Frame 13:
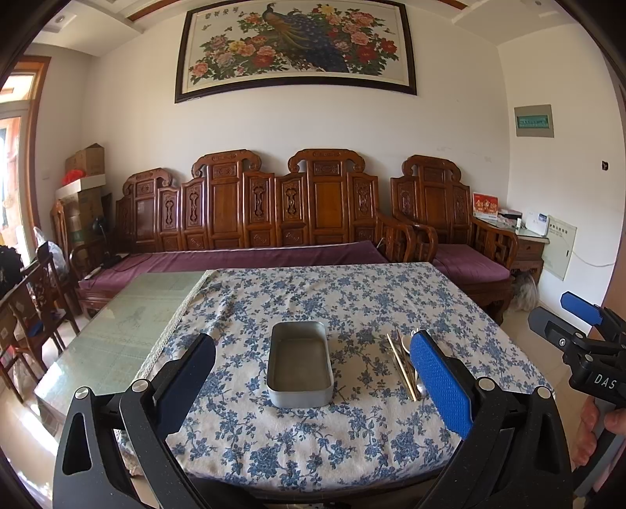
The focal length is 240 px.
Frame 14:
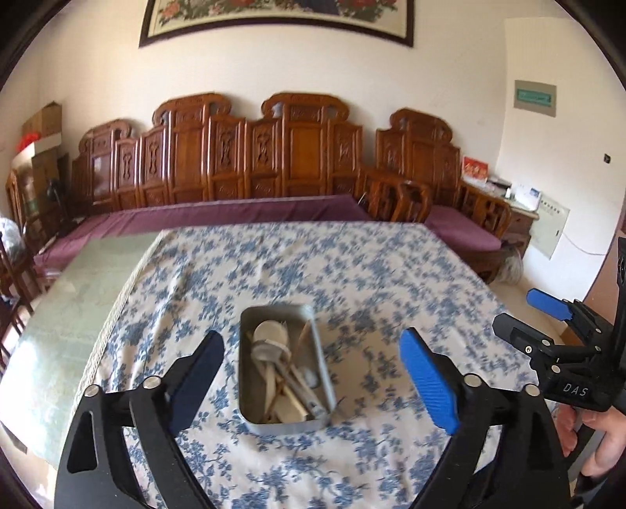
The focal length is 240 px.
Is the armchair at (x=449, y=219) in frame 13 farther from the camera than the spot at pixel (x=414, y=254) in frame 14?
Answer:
Yes.
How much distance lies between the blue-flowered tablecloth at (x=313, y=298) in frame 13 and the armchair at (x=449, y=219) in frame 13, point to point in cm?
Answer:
141.0
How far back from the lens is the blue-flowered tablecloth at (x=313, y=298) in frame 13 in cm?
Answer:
76.6
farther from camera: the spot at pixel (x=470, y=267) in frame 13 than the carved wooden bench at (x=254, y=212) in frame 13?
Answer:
No.
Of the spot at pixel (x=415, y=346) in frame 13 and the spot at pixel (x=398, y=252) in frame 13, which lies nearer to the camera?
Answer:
spot at pixel (x=415, y=346) in frame 13
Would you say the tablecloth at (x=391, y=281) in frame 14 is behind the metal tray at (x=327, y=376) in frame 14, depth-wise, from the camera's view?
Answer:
Yes.
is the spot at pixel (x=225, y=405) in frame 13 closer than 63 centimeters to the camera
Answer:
Yes.
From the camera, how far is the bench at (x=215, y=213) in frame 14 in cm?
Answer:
115.2
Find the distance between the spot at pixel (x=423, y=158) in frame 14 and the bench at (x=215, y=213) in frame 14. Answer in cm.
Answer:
136.7
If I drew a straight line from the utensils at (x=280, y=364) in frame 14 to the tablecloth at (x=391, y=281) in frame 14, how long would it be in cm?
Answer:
34.8
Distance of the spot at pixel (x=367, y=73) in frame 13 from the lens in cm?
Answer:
128.5
